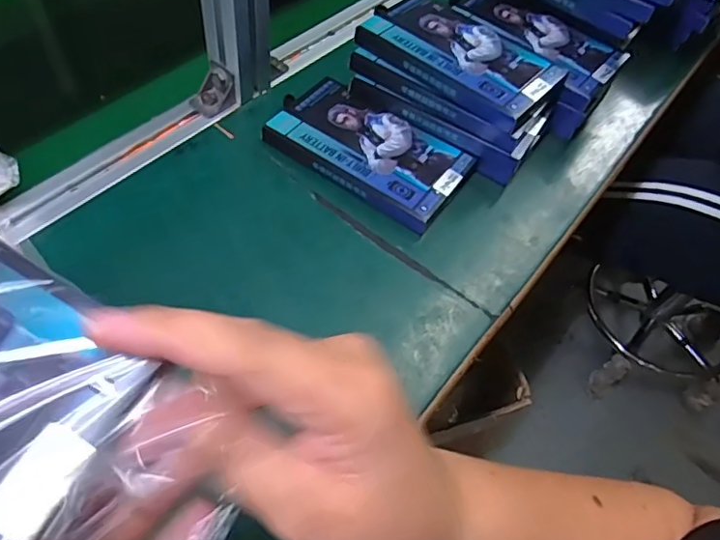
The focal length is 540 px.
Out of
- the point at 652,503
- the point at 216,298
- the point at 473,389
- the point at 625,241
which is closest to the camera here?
the point at 652,503

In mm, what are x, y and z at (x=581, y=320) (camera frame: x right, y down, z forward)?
(498, 113, 1247)

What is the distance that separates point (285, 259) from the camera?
40.5 cm

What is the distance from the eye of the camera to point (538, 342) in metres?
1.219

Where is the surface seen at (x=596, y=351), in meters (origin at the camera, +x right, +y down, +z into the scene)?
(0.521, 0.178, 1.221)

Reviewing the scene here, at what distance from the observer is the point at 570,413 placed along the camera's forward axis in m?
1.156

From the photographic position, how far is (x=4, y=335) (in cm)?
16.0

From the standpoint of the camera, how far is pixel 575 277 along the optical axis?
1216 millimetres

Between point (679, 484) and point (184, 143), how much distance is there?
3.720ft

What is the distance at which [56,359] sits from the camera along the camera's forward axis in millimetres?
157

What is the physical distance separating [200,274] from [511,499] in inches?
10.05

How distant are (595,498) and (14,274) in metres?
0.259

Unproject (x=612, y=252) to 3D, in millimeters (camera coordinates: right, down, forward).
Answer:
(436, -31, 956)

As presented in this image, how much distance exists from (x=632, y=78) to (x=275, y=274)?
54.0 centimetres

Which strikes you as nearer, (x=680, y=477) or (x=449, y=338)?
(x=449, y=338)

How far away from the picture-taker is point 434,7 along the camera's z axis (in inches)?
19.86

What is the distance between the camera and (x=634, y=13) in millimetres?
492

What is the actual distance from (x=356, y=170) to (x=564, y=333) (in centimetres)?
97.2

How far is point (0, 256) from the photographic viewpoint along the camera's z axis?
167 mm

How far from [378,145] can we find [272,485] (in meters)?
0.345

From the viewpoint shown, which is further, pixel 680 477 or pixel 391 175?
pixel 680 477

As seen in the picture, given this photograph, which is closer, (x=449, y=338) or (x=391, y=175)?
(x=449, y=338)

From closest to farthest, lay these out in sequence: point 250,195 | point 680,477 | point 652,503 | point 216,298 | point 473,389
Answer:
point 652,503, point 216,298, point 250,195, point 473,389, point 680,477
